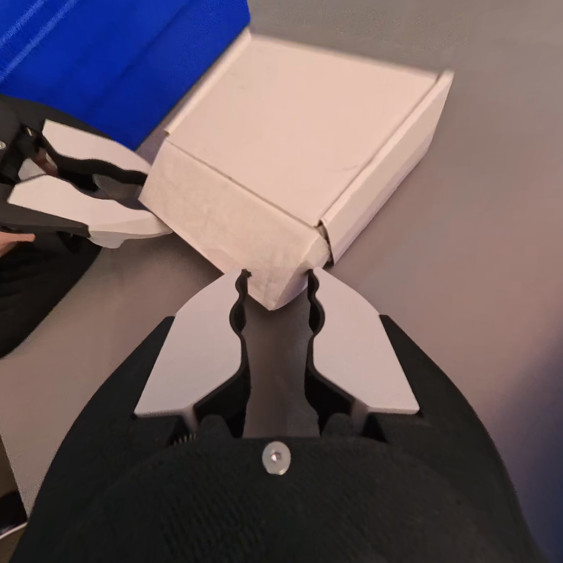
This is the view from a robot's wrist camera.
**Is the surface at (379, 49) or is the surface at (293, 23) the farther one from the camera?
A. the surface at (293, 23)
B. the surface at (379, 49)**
A

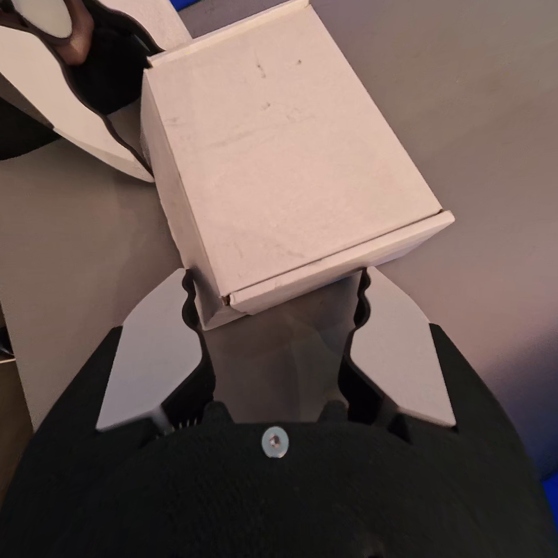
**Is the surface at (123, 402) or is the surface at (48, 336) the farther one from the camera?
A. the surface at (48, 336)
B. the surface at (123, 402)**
A

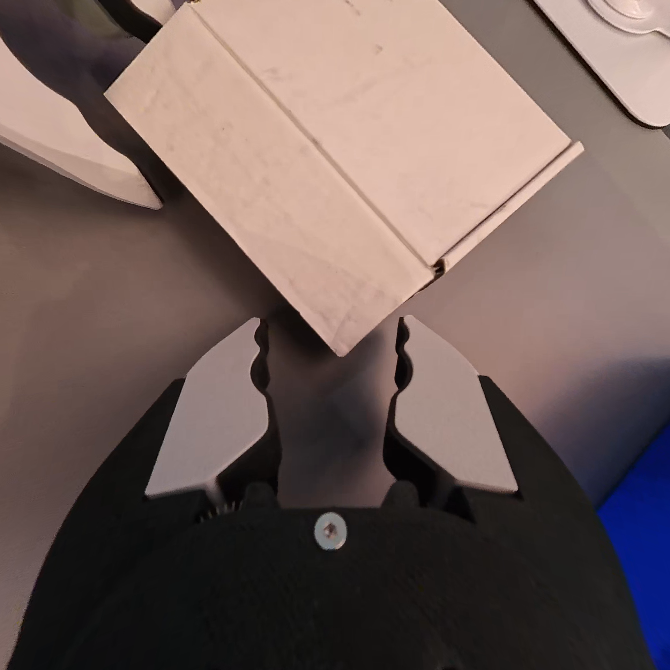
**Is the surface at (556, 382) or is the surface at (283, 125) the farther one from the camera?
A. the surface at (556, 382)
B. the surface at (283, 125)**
A

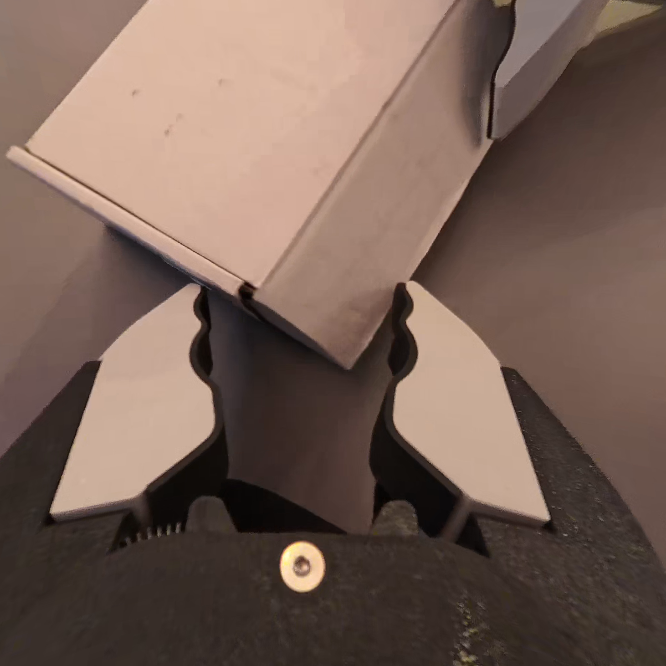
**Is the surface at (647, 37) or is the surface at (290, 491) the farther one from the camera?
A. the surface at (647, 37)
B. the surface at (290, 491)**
A

